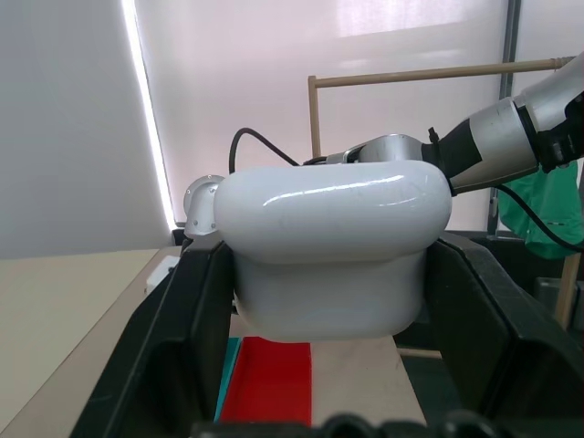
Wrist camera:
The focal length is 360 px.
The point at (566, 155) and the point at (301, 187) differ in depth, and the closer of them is the point at (301, 187).
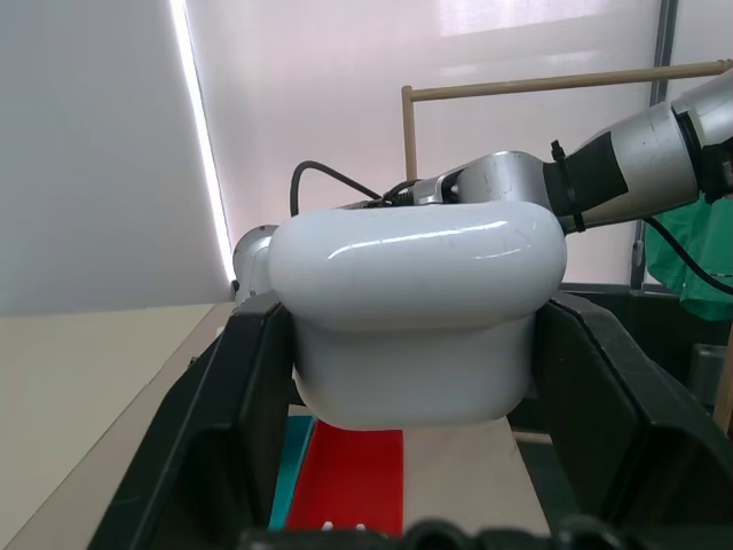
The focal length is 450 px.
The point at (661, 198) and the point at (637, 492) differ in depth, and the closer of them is the point at (637, 492).
